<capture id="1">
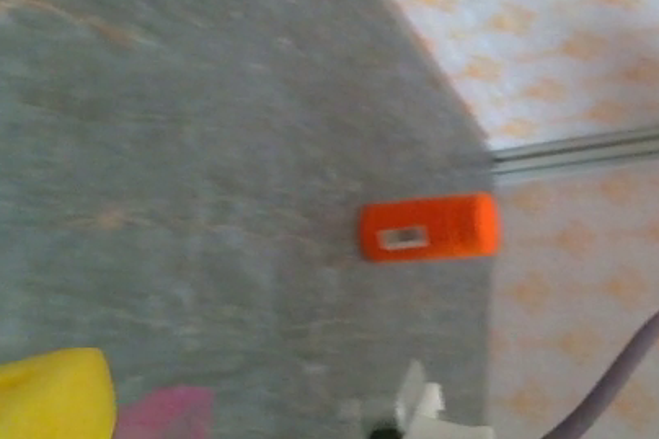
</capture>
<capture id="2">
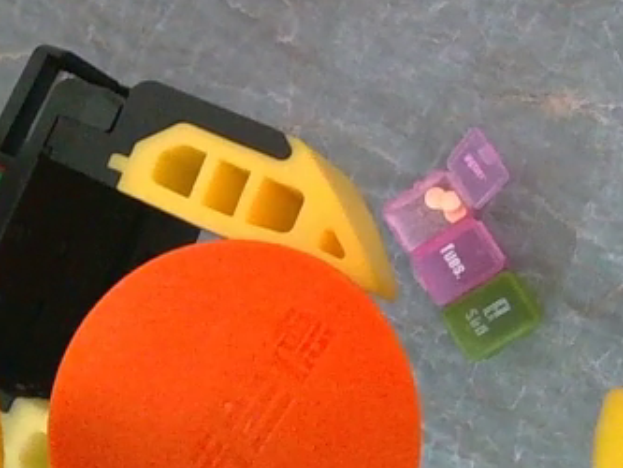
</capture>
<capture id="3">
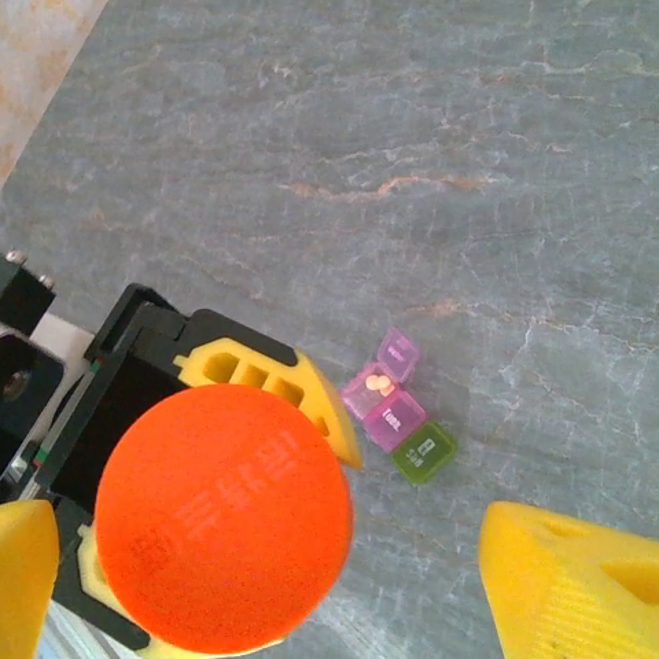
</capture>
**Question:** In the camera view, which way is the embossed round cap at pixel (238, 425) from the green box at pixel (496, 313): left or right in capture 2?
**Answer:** left

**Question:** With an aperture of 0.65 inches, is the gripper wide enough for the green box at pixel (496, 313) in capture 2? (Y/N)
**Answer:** N

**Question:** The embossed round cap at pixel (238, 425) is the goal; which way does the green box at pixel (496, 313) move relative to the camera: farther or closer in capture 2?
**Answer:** closer

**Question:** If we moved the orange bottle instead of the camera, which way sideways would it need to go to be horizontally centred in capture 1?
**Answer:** left

